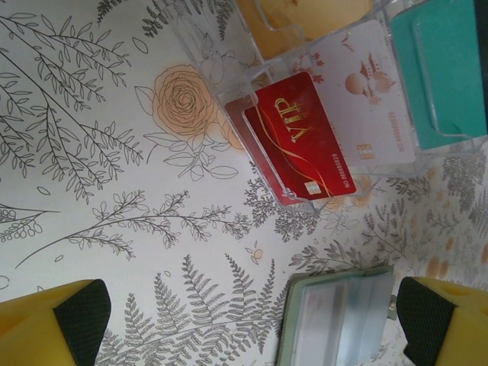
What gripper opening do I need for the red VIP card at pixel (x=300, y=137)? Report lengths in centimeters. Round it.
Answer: 4 cm
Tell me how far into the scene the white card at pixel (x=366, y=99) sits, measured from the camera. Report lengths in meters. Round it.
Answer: 0.16 m
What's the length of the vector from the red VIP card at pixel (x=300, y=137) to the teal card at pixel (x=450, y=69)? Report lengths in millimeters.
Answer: 86 mm
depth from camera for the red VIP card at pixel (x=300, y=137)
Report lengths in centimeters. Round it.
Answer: 18 cm
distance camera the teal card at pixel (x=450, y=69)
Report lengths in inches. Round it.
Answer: 6 in
